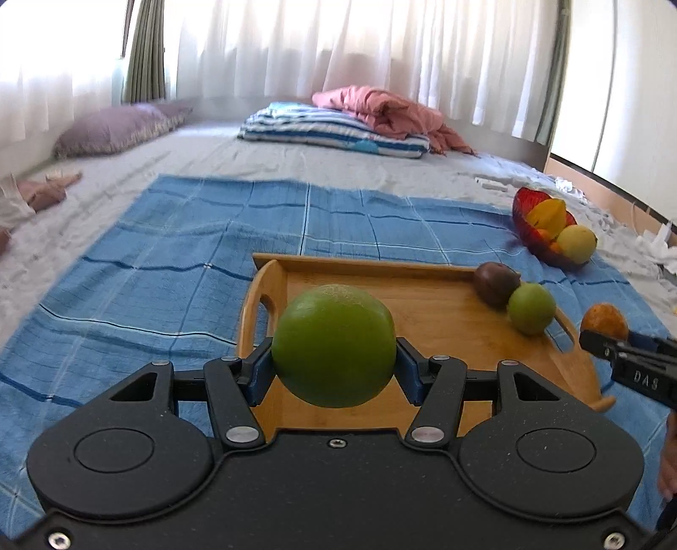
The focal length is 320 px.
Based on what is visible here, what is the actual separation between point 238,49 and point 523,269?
1599 mm

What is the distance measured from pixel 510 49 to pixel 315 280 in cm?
187.2

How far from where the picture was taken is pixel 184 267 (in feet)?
1.178

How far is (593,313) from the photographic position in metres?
0.205

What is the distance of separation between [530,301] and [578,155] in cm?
151.3

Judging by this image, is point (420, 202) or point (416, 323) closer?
point (416, 323)

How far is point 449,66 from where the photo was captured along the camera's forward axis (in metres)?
1.380

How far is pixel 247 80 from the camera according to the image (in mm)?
1372

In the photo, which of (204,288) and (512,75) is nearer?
(204,288)

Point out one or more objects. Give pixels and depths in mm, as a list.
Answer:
- large green fruit (333, 344): 118 mm
- orange fruit (603, 320): 191 mm
- wooden tray (427, 305): 357 mm
- purple pillow (114, 129): 871 mm
- dark brown fruit (495, 282): 358 mm
- small green fruit (531, 308): 307 mm

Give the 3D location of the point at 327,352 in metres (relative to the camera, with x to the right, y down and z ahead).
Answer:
(-0.004, 0.033, 0.118)

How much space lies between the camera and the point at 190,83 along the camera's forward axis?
1.338 meters

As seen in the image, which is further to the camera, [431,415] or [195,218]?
[195,218]

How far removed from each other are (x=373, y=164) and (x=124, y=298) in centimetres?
80.1

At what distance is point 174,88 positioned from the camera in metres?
1.320

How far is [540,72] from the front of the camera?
1349 millimetres

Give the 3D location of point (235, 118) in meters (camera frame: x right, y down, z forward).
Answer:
(-0.531, -0.778, 1.474)

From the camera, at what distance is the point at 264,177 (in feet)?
2.337
